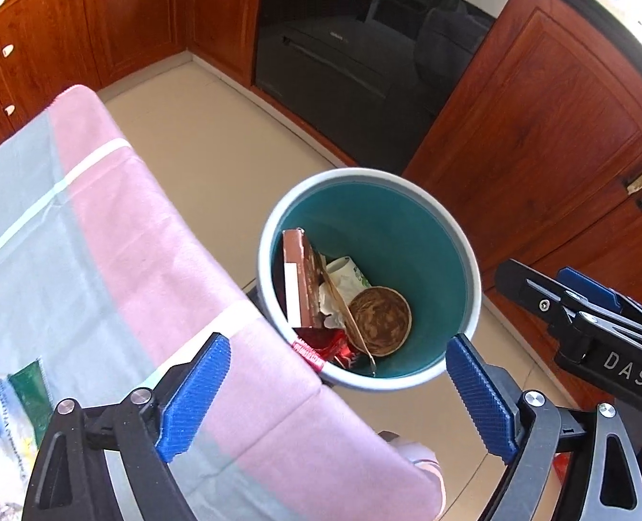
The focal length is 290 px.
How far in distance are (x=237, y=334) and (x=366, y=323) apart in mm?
278

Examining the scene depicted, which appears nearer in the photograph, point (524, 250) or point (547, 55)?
point (547, 55)

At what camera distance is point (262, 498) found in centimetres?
12.7

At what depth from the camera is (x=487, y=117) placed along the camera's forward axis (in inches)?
16.44

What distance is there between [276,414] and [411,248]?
0.272 metres

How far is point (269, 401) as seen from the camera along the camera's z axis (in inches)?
6.09

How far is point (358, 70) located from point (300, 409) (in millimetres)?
649

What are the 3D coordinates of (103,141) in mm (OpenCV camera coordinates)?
(-210, -113, 208)

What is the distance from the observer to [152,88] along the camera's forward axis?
0.945 m

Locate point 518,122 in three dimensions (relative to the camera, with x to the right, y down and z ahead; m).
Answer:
(0.335, -0.237, 0.379)

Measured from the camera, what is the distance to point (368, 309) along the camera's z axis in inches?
16.47

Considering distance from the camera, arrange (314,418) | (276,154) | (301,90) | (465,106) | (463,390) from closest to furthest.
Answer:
1. (463,390)
2. (314,418)
3. (465,106)
4. (301,90)
5. (276,154)

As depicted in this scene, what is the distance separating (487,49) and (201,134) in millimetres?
891

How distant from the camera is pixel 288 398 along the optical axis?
0.158 metres

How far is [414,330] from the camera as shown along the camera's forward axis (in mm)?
374

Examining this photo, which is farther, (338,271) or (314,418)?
(338,271)

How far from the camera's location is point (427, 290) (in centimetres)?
36.6

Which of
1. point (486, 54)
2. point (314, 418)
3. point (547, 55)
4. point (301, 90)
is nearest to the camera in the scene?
point (314, 418)

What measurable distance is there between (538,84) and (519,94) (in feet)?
0.140

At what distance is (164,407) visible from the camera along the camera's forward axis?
0.066 m

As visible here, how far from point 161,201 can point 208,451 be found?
17.5 centimetres

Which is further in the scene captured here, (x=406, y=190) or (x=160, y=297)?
(x=406, y=190)

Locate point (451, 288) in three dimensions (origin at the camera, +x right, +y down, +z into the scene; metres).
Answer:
(0.152, 0.033, 0.321)
